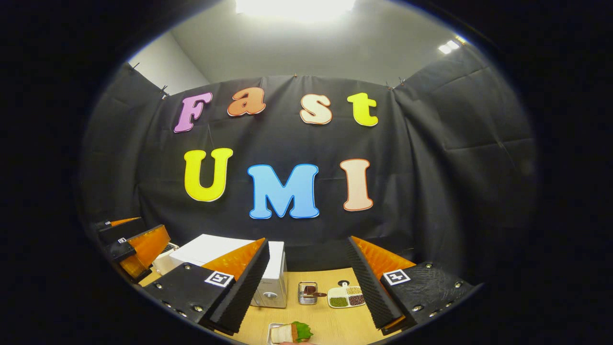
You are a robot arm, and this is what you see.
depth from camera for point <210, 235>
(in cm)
58.3 centimetres
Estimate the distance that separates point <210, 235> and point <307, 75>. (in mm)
1248 millimetres
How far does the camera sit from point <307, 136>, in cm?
79.0 centimetres
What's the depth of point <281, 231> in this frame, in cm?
71.7 centimetres
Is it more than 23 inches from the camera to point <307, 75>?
yes
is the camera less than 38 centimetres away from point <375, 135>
no
